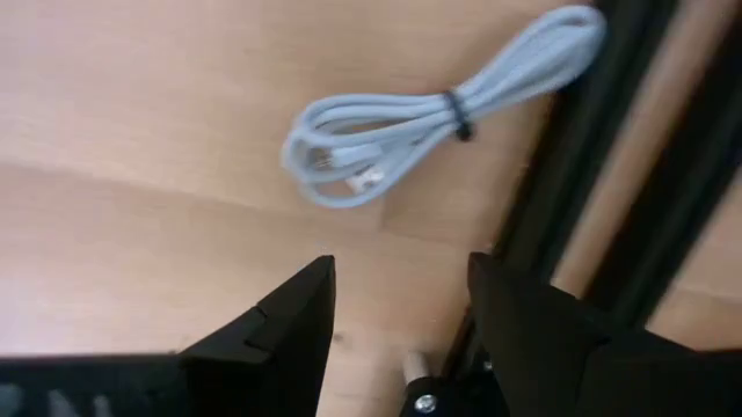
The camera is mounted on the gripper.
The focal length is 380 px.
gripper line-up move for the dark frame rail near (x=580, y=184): 7.3 cm right; 1.2 cm up
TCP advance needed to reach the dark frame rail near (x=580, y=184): 4.7 cm
